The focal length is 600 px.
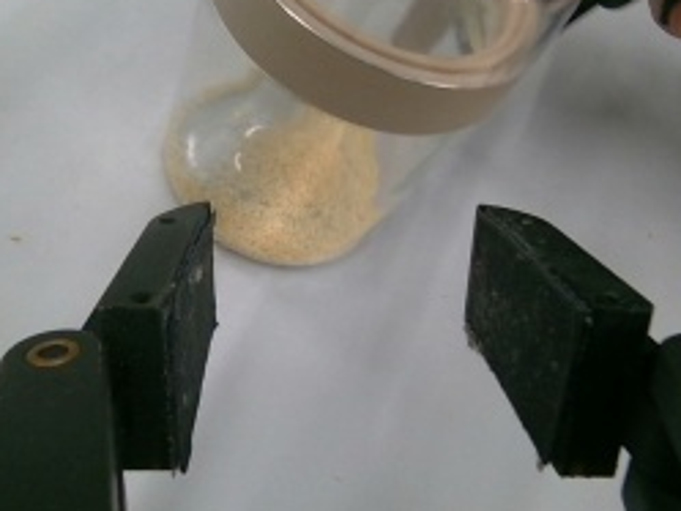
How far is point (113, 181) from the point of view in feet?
0.60

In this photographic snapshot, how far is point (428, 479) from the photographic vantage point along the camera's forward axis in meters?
0.18

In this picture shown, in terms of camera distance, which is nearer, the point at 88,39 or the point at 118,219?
the point at 118,219

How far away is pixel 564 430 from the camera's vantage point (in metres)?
0.08

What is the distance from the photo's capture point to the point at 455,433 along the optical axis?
0.19m

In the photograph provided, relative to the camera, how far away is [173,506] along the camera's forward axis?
15.2cm

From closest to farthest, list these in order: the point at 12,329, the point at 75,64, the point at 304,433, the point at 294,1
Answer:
1. the point at 294,1
2. the point at 12,329
3. the point at 304,433
4. the point at 75,64

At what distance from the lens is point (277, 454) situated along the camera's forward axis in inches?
6.63

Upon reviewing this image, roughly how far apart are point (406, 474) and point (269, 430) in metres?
0.04

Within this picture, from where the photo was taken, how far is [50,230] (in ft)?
0.55

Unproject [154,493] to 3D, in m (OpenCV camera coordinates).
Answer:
(-0.049, 0.062, 0.151)

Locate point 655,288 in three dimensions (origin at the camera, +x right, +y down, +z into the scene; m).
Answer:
(0.130, 0.013, 0.260)

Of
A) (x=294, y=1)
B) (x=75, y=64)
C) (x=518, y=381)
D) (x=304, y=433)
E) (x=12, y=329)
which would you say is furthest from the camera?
(x=75, y=64)

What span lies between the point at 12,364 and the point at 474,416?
16.1cm

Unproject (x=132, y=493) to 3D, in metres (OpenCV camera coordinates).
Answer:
(-0.054, 0.061, 0.149)

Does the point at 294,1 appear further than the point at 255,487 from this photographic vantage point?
No

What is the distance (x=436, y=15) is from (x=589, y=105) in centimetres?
19.6

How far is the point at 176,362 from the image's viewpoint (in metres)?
0.08

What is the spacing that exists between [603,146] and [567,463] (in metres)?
0.24

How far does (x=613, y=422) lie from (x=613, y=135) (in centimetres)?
24.6

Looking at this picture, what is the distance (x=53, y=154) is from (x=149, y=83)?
0.147 feet

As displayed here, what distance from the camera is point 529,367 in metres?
0.09

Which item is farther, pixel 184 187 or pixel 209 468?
pixel 184 187
